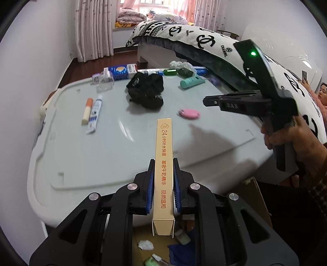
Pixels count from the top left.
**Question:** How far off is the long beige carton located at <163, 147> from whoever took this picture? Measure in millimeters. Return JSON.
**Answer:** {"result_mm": 107}

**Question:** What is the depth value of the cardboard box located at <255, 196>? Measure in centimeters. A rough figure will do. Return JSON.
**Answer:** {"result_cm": 23}

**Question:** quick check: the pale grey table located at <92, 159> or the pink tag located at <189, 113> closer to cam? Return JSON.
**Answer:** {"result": "pale grey table"}

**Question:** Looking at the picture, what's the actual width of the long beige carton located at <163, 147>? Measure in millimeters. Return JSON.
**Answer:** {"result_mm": 14}

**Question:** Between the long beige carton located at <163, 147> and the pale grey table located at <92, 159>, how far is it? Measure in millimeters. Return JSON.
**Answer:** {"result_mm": 162}

